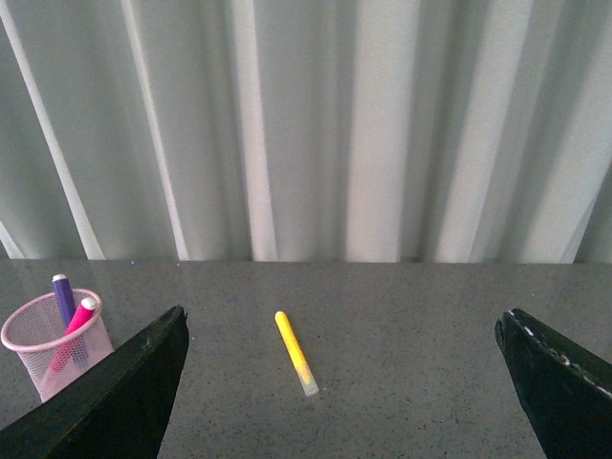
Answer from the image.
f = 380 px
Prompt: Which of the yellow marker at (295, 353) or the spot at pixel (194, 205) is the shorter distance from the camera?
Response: the yellow marker at (295, 353)

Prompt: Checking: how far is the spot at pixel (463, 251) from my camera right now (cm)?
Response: 64.6 cm

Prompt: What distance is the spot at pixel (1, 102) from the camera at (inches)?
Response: 21.7 in

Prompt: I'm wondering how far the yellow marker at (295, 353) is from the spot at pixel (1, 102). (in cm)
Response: 55.6 cm

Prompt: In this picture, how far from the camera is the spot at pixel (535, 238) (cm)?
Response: 64.8 cm

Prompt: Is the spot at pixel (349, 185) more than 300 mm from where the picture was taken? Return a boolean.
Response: true

